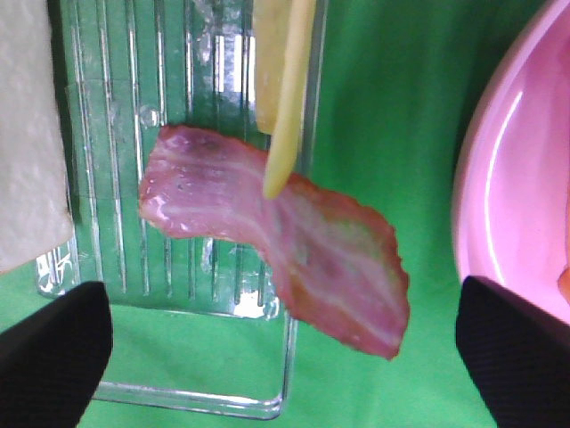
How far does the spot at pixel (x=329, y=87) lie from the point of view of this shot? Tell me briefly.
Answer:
Close to 17 centimeters.
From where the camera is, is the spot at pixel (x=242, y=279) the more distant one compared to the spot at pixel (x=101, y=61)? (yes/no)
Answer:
yes
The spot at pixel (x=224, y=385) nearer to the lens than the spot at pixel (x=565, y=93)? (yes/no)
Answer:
no
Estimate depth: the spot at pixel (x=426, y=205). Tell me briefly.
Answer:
The camera is 18 centimeters from the spot at pixel (x=426, y=205).
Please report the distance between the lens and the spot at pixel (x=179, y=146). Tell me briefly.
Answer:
I'd estimate 18 centimeters.
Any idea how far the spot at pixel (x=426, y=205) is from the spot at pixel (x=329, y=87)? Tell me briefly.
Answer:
6 centimeters or so.
